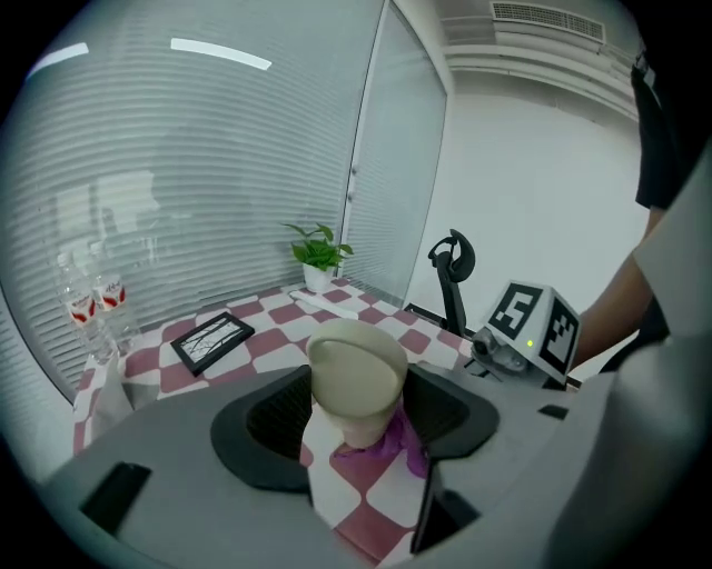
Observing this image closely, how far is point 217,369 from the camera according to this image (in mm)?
226

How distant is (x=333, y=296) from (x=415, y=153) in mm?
1049

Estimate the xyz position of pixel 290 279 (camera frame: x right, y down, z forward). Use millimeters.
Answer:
(-241, -13, 583)

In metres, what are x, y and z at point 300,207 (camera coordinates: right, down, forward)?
(-0.189, -0.254, 0.518)

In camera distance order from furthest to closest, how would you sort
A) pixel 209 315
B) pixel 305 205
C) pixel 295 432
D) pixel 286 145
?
pixel 305 205 > pixel 286 145 > pixel 209 315 > pixel 295 432

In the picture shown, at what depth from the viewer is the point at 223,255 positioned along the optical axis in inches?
15.07

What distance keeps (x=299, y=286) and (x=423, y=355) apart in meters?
0.437

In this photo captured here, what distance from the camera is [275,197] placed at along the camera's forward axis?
1.440 ft

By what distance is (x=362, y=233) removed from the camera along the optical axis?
2.594ft

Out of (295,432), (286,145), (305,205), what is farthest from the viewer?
(305,205)

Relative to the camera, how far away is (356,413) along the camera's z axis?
76 mm

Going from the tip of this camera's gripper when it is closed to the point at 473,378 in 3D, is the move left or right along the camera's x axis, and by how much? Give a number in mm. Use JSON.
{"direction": "right", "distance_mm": 41}

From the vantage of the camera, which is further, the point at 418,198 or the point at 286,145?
the point at 418,198

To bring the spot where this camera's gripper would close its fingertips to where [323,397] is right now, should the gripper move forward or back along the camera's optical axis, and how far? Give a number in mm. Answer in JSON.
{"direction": "back", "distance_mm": 29}

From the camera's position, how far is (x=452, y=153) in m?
1.119

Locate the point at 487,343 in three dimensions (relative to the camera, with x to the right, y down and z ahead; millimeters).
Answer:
(132, 62, 140)

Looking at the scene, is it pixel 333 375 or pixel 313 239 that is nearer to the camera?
pixel 333 375

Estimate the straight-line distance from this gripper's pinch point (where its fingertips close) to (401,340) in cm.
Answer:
30.3

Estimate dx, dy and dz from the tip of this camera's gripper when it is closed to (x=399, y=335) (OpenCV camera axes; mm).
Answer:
(98, 77, 292)

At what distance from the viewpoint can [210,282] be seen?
37.6 centimetres

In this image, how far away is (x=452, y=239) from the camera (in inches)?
24.30

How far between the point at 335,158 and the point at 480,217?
1248mm

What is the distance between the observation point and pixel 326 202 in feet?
1.929

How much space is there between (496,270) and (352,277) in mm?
1221

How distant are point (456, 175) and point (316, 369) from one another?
167.9cm

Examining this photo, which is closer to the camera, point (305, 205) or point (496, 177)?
point (305, 205)

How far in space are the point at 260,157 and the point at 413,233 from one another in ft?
3.786
